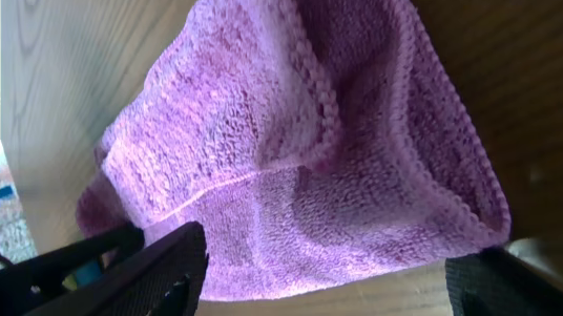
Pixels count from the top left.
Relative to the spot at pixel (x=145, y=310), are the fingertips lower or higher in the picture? higher
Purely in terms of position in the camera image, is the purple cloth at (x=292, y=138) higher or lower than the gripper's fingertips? higher
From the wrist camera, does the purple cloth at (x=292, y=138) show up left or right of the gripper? left
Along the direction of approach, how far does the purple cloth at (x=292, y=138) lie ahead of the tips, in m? 0.027
